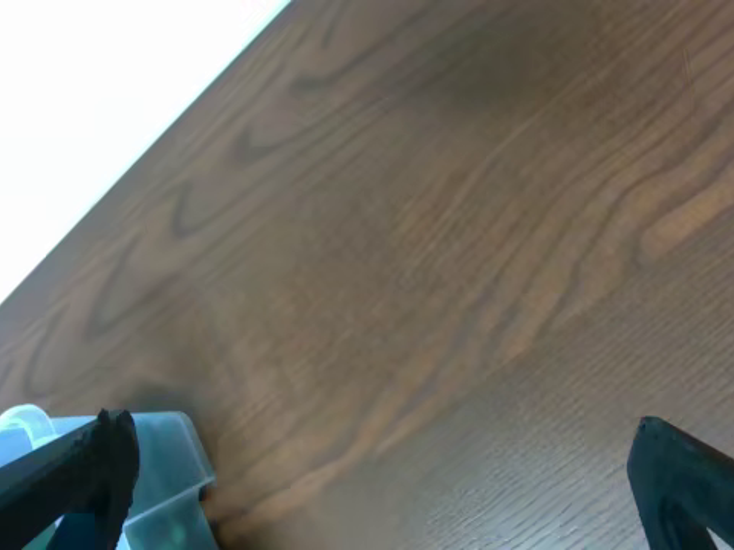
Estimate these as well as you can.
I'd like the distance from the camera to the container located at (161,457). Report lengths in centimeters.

37.4 centimeters

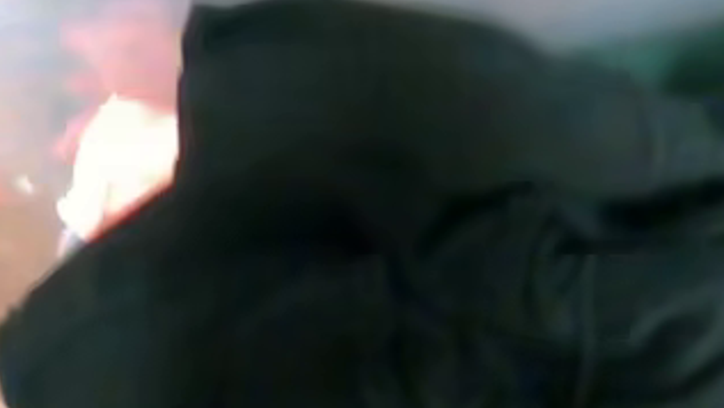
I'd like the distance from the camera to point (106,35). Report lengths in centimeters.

20.0 centimeters

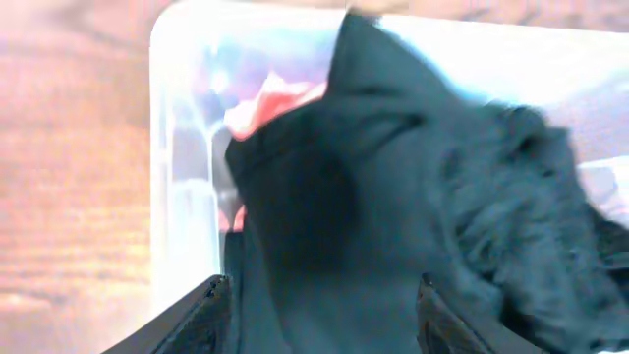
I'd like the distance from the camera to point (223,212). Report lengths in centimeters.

26.3 centimeters

